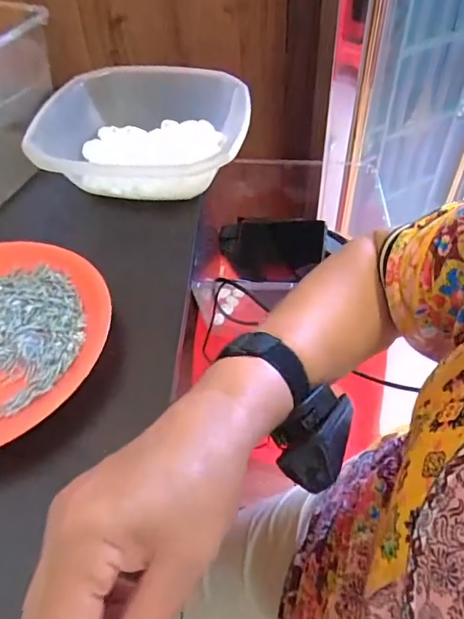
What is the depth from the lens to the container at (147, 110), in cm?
49.9
